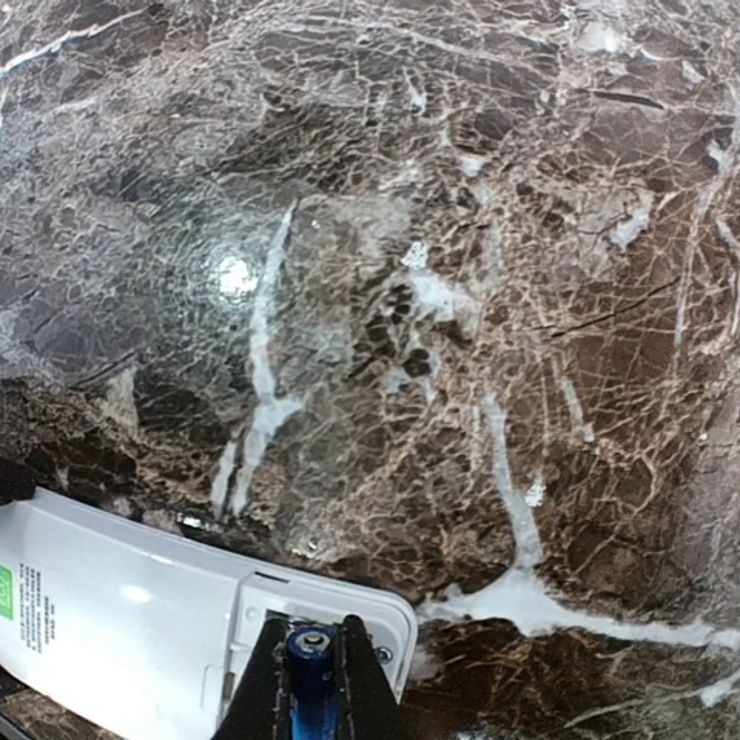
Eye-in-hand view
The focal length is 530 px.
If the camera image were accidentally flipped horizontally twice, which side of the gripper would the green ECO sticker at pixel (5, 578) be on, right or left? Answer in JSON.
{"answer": "left"}
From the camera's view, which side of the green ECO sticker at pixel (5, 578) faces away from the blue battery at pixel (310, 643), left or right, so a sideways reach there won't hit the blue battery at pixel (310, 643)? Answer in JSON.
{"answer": "left"}
